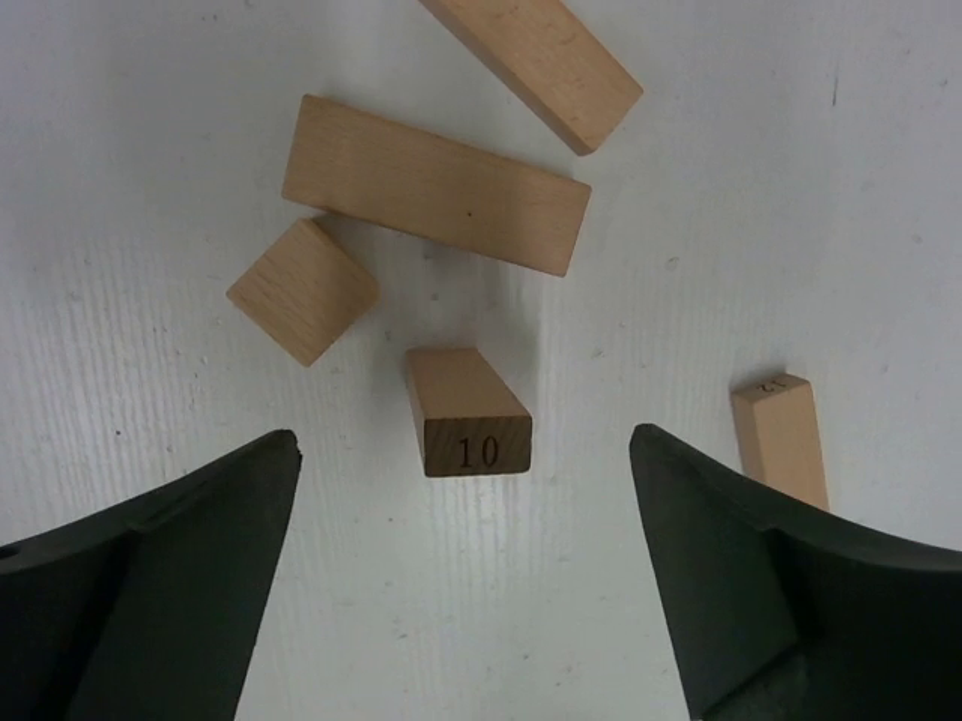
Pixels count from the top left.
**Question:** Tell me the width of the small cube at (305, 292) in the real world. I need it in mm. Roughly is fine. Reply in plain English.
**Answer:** 29mm or so.

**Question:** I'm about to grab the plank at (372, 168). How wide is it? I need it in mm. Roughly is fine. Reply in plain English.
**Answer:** It's about 29mm across.

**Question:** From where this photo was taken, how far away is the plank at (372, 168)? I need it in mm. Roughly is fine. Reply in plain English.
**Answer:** 171mm from the camera.

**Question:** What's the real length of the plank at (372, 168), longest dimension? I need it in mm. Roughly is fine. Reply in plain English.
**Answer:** Somewhere around 88mm.

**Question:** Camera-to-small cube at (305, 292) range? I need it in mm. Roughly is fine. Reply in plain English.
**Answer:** Its depth is about 162mm.

